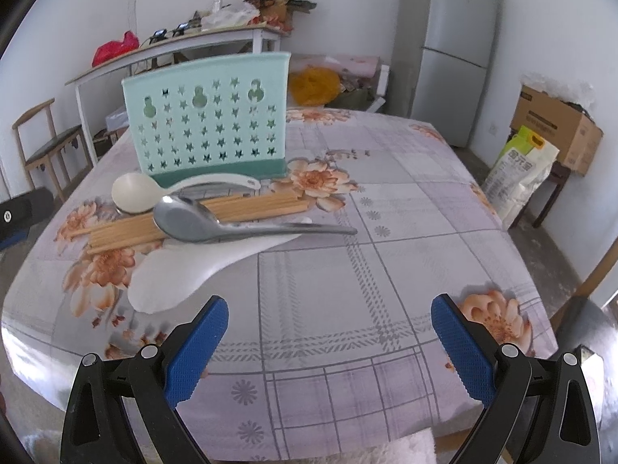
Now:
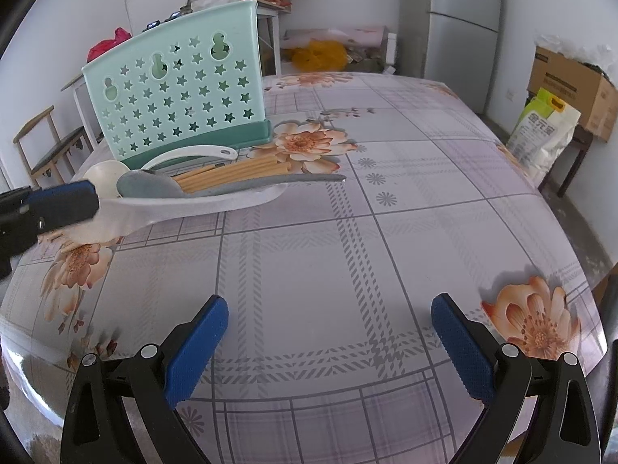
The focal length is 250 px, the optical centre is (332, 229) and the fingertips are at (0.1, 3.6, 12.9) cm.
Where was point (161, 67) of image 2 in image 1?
[202, 99]
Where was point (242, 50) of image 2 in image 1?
[274, 97]
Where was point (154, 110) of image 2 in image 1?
[189, 135]
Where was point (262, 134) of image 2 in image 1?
[280, 170]
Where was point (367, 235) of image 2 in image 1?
[369, 257]
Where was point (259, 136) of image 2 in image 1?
[278, 170]
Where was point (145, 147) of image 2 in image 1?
[175, 167]
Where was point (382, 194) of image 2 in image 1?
[379, 227]
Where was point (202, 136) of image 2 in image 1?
[229, 165]
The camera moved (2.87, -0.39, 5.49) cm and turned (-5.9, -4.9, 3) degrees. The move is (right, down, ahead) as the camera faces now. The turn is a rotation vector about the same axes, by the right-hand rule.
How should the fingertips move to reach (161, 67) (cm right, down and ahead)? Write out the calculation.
In image 1: (202, 99)
Lens distortion: too large to triangulate
Depth ≈ 14.8 cm
Right of the camera ≈ -15.3 cm
Down from the camera ≈ -14.5 cm
Offset = (right, down, depth) - fingertips = (-15.3, -14.5, 14.8) - (0.1, 3.6, 12.9) = (-15.4, -18.1, 1.9) cm
Between the fingers? no
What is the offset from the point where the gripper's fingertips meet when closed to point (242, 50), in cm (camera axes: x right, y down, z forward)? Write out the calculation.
In image 1: (274, 97)
Lens distortion: too large to triangulate
Depth ≈ 16.4 cm
Right of the camera ≈ -7.7 cm
Down from the camera ≈ -15.4 cm
Offset = (right, down, depth) - fingertips = (-7.7, -15.4, 16.4) - (0.1, 3.6, 12.9) = (-7.8, -19.0, 3.5) cm
Between the fingers? no
